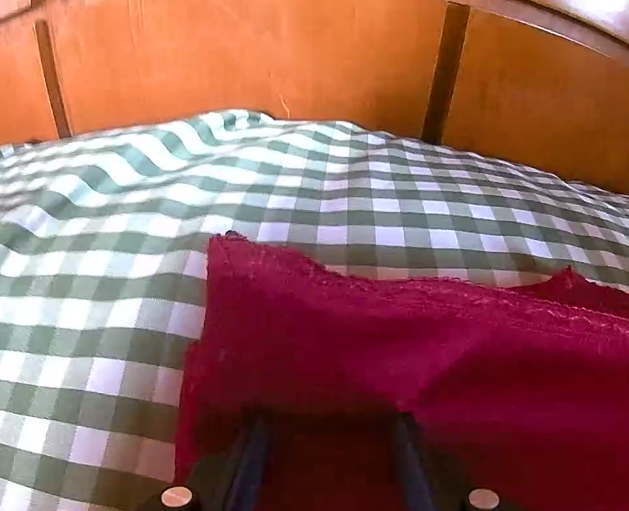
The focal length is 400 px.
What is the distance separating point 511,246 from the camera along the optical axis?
0.201m

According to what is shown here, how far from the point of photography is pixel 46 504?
9.9 centimetres

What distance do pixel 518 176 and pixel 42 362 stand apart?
337 millimetres

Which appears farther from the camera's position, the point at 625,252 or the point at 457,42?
the point at 457,42

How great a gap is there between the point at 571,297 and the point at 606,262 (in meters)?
0.070

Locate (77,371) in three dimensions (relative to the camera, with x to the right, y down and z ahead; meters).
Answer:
(-0.099, 0.044, 0.139)

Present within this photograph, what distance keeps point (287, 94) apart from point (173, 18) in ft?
0.438

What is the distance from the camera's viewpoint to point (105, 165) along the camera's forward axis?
23.2cm

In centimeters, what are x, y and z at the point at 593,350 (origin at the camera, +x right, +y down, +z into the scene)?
(11.2, 3.3, 12.9)

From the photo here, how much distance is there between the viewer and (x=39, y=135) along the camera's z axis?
376 mm

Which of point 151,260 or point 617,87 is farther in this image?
point 617,87

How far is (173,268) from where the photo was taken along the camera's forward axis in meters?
0.177

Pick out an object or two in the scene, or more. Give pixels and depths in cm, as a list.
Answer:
- dark red cloth [487, 373]: 12.7 cm
- wooden panelled wall [259, 40]: 32.2 cm

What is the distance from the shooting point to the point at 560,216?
0.231 meters

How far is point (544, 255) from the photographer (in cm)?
19.8

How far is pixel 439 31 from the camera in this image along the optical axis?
11.91 inches

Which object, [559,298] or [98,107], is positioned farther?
[98,107]

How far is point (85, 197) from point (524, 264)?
0.255 metres
